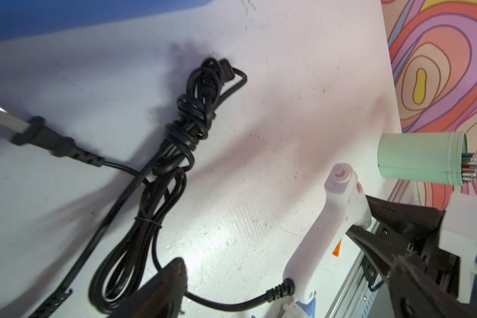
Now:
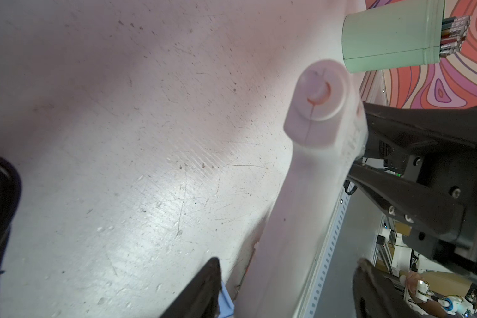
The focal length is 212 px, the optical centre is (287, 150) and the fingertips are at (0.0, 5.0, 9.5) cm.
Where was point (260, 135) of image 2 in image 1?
[305, 212]
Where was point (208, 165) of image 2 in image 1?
[268, 224]
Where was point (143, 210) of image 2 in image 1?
[226, 242]
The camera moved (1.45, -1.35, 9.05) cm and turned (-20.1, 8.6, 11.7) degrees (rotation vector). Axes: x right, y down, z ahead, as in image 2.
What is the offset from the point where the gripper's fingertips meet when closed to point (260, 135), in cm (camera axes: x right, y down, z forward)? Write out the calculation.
Match in image 1: (305, 212)
Lens distortion: small
Corrected for the turn = (305, 212) rotated by (20.1, -8.6, -11.7) degrees = (277, 135)
Parallax in x = 277 − 260 = 17 px
Pixels from centre = 277 − 287 = -10 px
Depth = (focal length × move right − pixels from centre × move ahead) ÷ parallax = (212 × 1.45 − (-10) × 9.05) ÷ 17 = (307.4 − (-90.5)) ÷ 17 = 397.9 ÷ 17 = 23.4 cm
Right of the camera = (x − centre x) × depth ÷ focal length = (260 − 287) × 23.4 ÷ 212 = -3.0 cm
Down from the camera = (y − centre y) × depth ÷ focal length = (135 − 150) × 23.4 ÷ 212 = -1.7 cm
From the fingertips = (right, down, depth) − fingertips = (-3.0, -1.7, 23.4) − (0.0, 5.0, 9.5) = (-3.0, -6.7, 13.9) cm
Would the fingertips close on that exact spot? no
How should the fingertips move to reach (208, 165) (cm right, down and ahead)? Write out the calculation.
Match in image 1: (268, 224)
Lens distortion: small
Corrected for the turn = (268, 224) rotated by (20.1, -8.6, -11.7) degrees = (245, 153)
Parallax in x = 245 − 208 = 37 px
Pixels from centre = 245 − 287 = -42 px
Depth = (focal length × move right − pixels from centre × move ahead) ÷ parallax = (212 × 1.45 − (-42) × 9.05) ÷ 37 = (307.4 − (-380.1)) ÷ 37 = 687.5 ÷ 37 = 18.6 cm
Right of the camera = (x − centre x) × depth ÷ focal length = (208 − 287) × 18.6 ÷ 212 = -6.9 cm
Down from the camera = (y − centre y) × depth ÷ focal length = (165 − 150) × 18.6 ÷ 212 = 1.3 cm
From the fingertips = (right, down, depth) − fingertips = (-6.9, 1.3, 18.6) − (0.0, 5.0, 9.5) = (-6.9, -3.7, 9.1) cm
Would the fingertips close on that exact spot? no
